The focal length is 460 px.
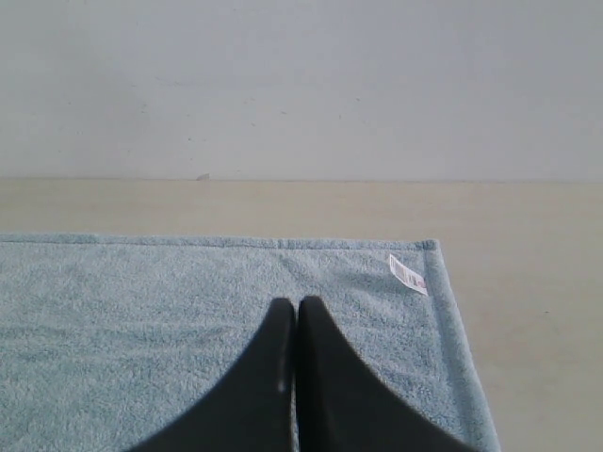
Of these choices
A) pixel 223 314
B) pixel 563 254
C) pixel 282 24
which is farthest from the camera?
pixel 282 24

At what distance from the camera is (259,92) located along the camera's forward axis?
0.642 meters

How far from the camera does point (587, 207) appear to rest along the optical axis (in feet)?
1.962

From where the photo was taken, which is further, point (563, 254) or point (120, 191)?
point (120, 191)

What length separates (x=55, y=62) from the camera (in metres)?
0.648

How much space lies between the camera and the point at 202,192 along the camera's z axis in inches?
26.56

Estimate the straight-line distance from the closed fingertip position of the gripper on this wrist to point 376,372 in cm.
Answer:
28.2

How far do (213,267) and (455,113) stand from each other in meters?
0.380

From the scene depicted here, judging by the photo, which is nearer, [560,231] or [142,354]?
[142,354]

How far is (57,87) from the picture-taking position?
66.5cm

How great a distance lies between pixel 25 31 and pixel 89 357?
47.1 centimetres

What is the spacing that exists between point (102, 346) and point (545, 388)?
361 millimetres

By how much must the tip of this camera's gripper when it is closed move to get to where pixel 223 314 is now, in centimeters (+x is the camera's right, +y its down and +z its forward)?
(-7.1, 6.9, 31.6)

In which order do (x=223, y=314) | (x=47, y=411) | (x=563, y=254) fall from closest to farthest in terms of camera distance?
(x=47, y=411), (x=223, y=314), (x=563, y=254)

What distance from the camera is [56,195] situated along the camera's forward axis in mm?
681

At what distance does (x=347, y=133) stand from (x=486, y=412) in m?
0.411

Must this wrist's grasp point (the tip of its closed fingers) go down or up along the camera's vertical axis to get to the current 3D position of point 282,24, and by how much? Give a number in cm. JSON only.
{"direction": "up", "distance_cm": 26.3}

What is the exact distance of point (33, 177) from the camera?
74.2 cm

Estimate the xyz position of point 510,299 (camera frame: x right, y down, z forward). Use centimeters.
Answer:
(19.9, 8.9, 44.4)

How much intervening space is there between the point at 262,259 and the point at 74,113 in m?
0.385

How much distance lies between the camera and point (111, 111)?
0.677 meters

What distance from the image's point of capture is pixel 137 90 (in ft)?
2.159

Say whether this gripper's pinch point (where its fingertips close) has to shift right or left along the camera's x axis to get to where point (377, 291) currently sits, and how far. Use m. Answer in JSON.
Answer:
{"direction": "right", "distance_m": 0.077}

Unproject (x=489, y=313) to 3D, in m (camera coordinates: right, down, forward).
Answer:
(0.173, 0.098, 0.427)

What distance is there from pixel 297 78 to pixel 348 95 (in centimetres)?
7.3

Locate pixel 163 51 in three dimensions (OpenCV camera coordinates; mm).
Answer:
(-183, -208, 627)
